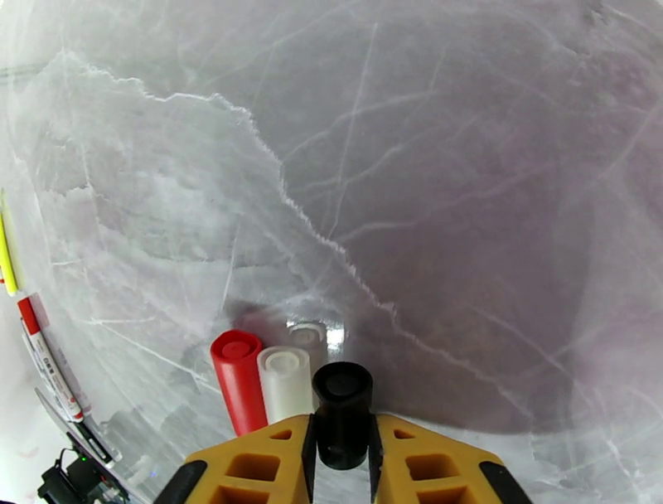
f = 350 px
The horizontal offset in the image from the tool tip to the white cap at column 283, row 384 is 0.02 metres left.
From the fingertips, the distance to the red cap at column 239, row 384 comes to 0.03 metres.
